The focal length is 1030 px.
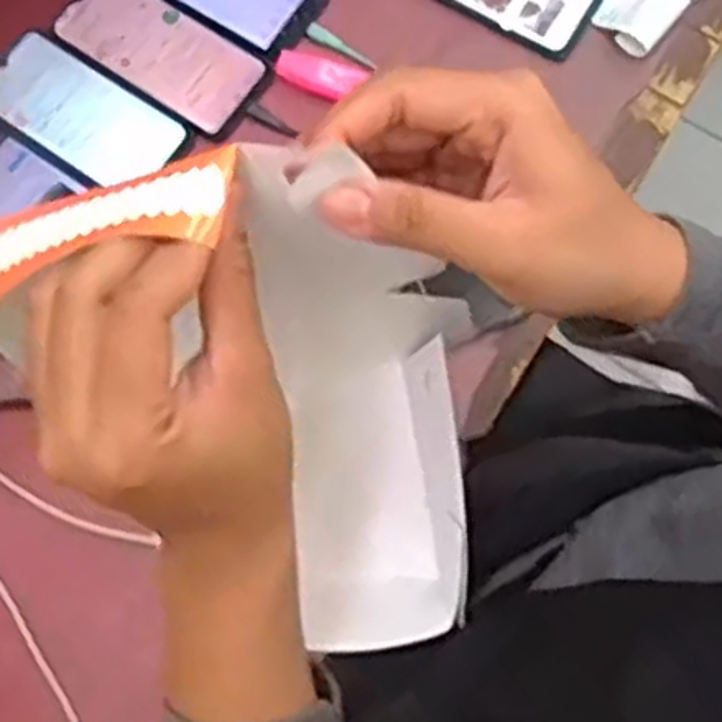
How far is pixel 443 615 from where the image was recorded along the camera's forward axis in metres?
0.41

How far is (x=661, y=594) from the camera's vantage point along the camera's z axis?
321 mm

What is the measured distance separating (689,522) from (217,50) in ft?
1.70

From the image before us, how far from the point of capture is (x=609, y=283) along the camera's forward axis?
337 mm

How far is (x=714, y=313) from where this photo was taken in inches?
13.93

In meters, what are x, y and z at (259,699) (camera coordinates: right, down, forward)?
(-0.034, 0.109, 0.361)

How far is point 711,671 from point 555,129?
6.33 inches

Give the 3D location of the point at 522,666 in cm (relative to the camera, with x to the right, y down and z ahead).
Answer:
(4.8, 8.9, 32.9)

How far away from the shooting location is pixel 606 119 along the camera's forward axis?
2.458 feet

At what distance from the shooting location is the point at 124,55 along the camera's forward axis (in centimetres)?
73.6

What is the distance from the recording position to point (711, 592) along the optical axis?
1.003 feet

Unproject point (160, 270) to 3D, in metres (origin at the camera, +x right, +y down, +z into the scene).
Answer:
(-0.060, -0.027, 0.301)

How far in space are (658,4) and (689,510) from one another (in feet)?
1.65

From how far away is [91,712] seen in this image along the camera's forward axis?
0.65 m

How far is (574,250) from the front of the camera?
329 millimetres

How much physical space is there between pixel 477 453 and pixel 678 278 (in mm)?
350
